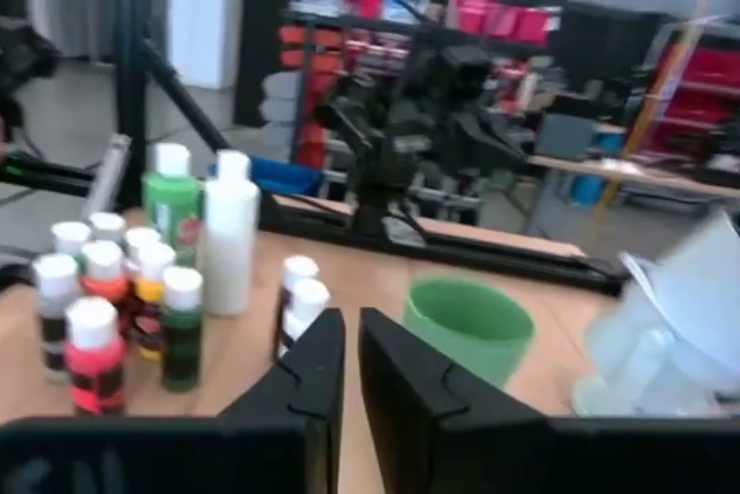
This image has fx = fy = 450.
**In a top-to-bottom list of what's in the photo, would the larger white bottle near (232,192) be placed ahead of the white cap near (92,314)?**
yes

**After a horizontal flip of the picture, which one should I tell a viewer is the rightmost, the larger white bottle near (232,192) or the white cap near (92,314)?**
the white cap

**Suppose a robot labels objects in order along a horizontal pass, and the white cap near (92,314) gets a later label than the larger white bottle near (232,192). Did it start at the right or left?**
right

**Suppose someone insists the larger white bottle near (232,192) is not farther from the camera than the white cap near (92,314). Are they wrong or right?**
wrong

